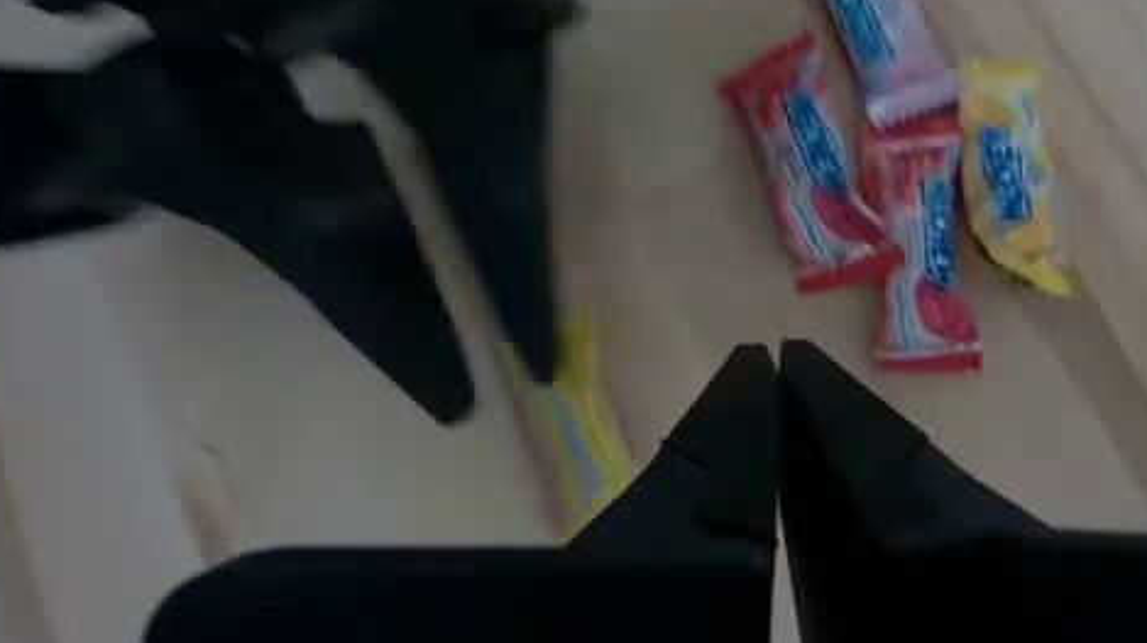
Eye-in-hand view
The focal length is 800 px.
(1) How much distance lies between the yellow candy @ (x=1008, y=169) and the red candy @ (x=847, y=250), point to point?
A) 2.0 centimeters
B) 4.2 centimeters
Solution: B
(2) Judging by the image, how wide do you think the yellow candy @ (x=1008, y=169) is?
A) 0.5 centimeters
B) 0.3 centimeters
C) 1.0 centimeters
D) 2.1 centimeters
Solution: D
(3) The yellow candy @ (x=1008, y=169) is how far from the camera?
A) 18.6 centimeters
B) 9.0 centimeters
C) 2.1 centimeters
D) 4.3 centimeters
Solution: A
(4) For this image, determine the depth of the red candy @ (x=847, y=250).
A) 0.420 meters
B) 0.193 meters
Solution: B
